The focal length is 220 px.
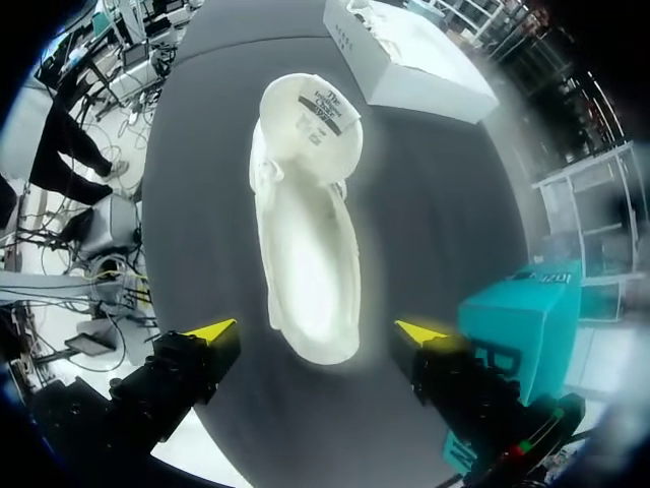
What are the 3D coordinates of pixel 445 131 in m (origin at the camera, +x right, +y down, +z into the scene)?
(0.239, -0.213, 0.310)

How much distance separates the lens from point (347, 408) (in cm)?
23.0

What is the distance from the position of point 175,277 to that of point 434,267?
344mm

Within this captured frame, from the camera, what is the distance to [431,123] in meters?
0.307

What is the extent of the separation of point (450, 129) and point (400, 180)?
0.645ft

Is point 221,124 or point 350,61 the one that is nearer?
point 221,124

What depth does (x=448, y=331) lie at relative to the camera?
0.262 metres

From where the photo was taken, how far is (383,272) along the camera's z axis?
0.846 ft

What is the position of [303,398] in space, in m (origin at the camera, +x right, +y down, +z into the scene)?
(-0.020, 0.196, 0.225)

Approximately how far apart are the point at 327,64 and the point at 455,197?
0.333 meters

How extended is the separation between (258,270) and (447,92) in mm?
407

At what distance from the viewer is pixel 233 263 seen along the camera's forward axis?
235mm

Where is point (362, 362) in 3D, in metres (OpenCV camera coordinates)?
(0.056, 0.149, 0.241)

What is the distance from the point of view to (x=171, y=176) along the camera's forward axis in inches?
9.28

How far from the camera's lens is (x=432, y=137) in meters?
0.301

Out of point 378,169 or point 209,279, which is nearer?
point 209,279

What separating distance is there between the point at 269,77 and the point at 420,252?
0.369 meters

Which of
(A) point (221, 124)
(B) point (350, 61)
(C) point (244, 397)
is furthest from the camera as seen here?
(B) point (350, 61)

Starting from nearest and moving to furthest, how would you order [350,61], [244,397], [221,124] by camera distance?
[244,397]
[221,124]
[350,61]

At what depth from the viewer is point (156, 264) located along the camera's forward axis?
0.220 meters

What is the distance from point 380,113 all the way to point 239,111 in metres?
0.222

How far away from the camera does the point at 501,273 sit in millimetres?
292
